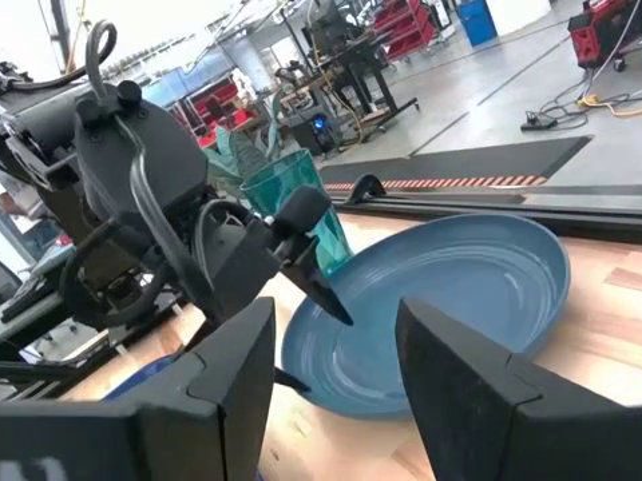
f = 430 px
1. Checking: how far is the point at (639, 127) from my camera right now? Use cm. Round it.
246 cm
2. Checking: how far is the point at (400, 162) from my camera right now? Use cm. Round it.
392 cm
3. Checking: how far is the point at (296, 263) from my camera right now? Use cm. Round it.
32 cm
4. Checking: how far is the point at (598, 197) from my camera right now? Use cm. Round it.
211 cm
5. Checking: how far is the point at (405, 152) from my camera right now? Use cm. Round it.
394 cm
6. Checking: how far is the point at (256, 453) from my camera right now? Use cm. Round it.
8 cm
